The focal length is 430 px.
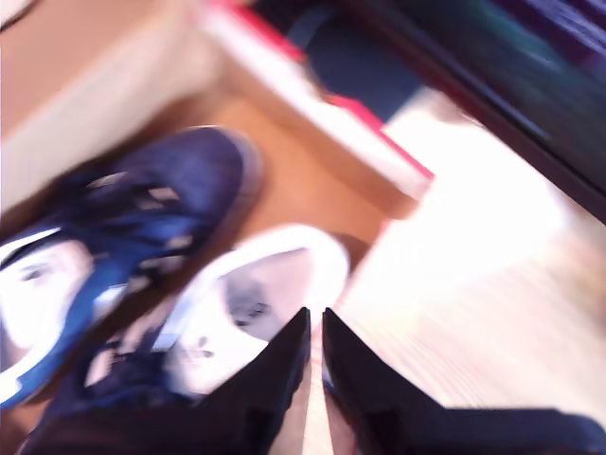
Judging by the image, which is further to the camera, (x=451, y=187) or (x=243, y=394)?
(x=451, y=187)

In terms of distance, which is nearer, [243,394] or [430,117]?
[243,394]

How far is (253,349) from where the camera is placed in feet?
0.86

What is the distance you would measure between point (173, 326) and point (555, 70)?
25.8 centimetres

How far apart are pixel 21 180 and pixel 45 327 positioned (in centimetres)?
10.8

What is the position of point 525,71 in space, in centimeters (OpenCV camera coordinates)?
(11.4, -8.2, 22.9)

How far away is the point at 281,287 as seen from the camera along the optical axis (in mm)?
306

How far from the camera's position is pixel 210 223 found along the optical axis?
312mm

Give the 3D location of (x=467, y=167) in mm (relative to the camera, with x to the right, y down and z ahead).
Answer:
(140, -53, 382)

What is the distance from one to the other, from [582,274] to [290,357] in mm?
353

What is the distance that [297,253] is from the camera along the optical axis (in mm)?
290

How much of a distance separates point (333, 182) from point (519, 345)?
0.652 feet

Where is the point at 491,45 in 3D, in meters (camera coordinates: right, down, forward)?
(0.098, -0.098, 0.231)

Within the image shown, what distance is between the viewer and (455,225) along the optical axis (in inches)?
14.48

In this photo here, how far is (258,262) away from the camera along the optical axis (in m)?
0.30

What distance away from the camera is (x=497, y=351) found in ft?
1.12

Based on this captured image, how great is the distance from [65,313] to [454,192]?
30.8cm

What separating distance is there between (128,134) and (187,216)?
0.330ft

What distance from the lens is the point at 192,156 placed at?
30.9 centimetres

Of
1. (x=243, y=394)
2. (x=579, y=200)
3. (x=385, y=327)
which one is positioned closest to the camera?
(x=243, y=394)

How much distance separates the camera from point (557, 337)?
1.140 ft

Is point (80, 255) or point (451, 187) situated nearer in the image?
point (80, 255)

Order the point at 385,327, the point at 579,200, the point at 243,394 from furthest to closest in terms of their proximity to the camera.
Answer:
the point at 385,327 → the point at 579,200 → the point at 243,394
